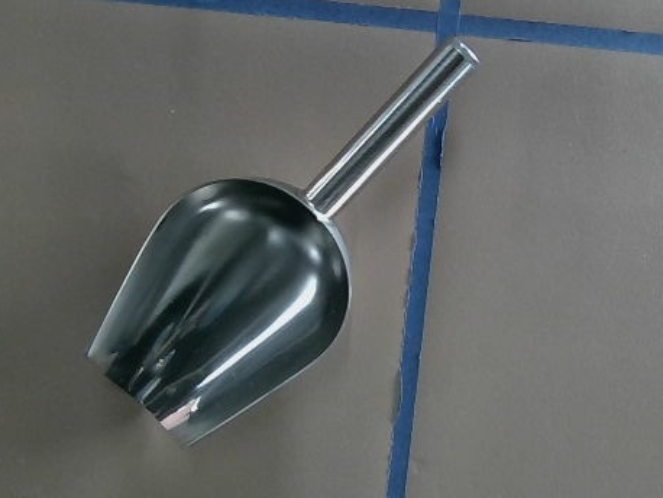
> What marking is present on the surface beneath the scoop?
Crossing blue strips of tape
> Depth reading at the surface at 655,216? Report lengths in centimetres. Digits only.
32.7
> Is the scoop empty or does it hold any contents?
It is empty
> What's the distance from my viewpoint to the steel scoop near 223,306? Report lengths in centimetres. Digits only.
31.9
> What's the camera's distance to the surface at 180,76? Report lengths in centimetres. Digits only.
34.0
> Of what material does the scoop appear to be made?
Shiny metal
